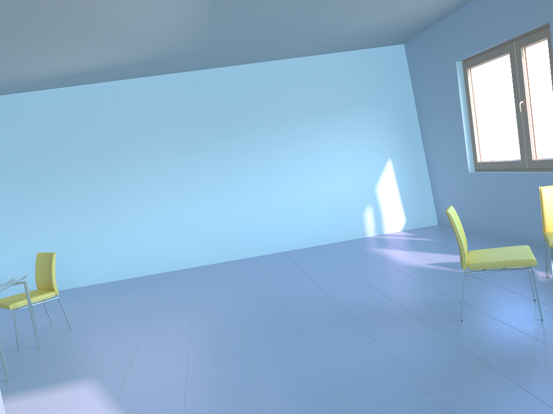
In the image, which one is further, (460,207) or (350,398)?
(460,207)

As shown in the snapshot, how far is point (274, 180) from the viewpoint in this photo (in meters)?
6.22

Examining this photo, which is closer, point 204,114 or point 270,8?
point 270,8

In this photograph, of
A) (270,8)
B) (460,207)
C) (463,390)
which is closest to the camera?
(463,390)

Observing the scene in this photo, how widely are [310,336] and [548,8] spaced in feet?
10.8

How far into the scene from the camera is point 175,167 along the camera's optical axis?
608 centimetres

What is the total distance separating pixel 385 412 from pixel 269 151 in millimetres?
4444

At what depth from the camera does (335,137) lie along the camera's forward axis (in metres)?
6.37

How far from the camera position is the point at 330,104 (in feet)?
21.0

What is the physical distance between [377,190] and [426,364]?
4.04 m

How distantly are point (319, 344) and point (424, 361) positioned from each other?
700 mm

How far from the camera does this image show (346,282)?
4.36m

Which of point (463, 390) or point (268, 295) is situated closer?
point (463, 390)

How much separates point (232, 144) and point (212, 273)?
1690mm

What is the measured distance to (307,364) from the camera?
2.78 meters

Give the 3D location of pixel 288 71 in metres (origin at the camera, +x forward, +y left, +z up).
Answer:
(6.34, -0.15, 1.80)

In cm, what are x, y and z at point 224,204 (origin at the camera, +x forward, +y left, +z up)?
(618, 67, 3)

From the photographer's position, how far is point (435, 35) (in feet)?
18.8

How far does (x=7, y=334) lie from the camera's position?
4.41m

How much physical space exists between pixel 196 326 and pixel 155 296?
1.33m

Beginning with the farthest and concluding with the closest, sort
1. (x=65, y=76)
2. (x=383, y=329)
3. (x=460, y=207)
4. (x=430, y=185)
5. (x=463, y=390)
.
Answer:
(x=430, y=185) → (x=460, y=207) → (x=65, y=76) → (x=383, y=329) → (x=463, y=390)

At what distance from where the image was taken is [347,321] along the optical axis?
11.1ft

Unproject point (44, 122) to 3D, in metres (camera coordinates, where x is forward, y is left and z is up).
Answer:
(5.90, 2.86, 1.05)
